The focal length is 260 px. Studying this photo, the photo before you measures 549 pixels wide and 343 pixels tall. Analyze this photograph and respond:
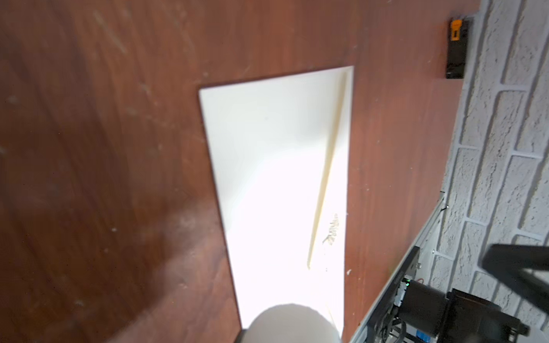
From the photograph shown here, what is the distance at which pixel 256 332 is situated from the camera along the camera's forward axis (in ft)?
0.196

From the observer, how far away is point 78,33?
0.071m

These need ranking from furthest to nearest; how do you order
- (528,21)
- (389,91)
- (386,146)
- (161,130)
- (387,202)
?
(528,21)
(387,202)
(386,146)
(389,91)
(161,130)

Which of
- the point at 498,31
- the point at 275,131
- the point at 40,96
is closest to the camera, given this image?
the point at 40,96

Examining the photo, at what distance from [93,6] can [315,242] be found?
154 millimetres

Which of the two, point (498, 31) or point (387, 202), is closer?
point (387, 202)

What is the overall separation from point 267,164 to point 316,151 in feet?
0.136

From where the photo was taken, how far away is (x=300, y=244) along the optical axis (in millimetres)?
164

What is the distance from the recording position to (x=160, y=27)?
0.085 m

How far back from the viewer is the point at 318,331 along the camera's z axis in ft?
0.192

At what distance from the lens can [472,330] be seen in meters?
0.305

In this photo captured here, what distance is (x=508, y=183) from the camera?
0.516 meters

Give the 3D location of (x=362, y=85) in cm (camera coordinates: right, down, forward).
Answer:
(6.3, -5.7, 18.9)

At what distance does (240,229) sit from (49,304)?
2.69 inches

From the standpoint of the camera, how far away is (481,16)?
1.587 ft

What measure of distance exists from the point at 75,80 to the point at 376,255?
30.9cm

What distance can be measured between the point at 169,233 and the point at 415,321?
1.336 ft

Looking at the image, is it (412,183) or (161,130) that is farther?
(412,183)

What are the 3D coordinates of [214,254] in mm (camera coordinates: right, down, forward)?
(-26, 35, 115)

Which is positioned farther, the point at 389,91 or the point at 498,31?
the point at 498,31

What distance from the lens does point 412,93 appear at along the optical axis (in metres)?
0.277

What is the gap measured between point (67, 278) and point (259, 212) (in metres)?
0.075

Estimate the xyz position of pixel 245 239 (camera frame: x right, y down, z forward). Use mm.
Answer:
(-14, 31, 127)
